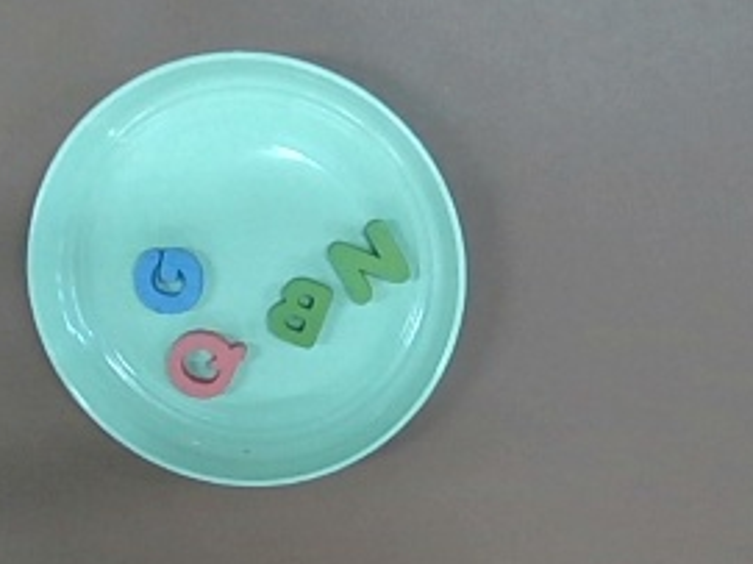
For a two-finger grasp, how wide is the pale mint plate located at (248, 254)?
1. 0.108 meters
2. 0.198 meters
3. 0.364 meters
2

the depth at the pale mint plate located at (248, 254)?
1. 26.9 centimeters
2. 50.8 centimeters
2

